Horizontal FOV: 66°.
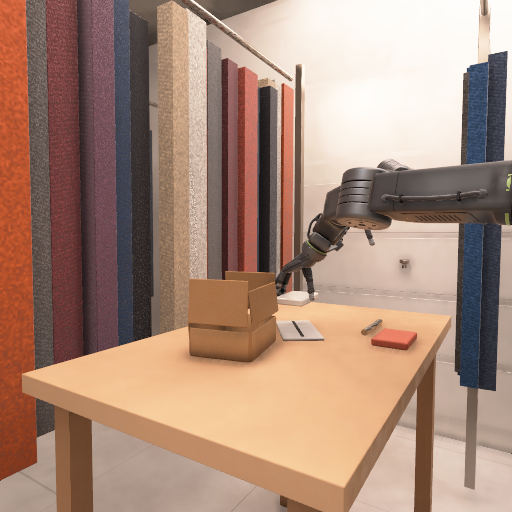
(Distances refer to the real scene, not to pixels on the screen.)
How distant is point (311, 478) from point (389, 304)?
1.851m

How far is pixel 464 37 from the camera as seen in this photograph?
190.0 cm

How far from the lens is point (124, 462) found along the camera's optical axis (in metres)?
1.783

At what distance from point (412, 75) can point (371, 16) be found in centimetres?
41.9

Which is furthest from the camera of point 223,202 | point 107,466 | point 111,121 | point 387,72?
point 387,72

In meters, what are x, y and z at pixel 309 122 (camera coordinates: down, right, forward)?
(-0.796, 0.319, 2.342)

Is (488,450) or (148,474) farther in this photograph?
(488,450)

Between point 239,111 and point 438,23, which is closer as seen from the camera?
point 239,111

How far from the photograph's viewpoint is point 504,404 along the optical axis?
1.870 m

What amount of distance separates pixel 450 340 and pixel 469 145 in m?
1.014

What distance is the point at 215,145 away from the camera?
137.5 cm

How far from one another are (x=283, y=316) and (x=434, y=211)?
0.728 metres

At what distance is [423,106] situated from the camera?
2009mm

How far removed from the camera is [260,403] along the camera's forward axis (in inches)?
22.99

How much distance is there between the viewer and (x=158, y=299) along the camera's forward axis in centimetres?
307.0

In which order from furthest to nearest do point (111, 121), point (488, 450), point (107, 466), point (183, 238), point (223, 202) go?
point (488, 450) > point (107, 466) > point (223, 202) > point (183, 238) > point (111, 121)

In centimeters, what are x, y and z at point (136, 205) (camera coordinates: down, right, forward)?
(-14.5, -34.3, 112.9)

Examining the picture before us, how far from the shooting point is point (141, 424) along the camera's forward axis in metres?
0.543

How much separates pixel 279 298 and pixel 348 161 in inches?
57.49

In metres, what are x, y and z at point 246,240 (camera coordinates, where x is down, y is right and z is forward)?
(-0.058, -0.035, 1.467)

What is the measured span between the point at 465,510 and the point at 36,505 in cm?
162.5

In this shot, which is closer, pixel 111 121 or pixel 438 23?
pixel 111 121

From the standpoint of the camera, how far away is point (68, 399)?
2.074 feet
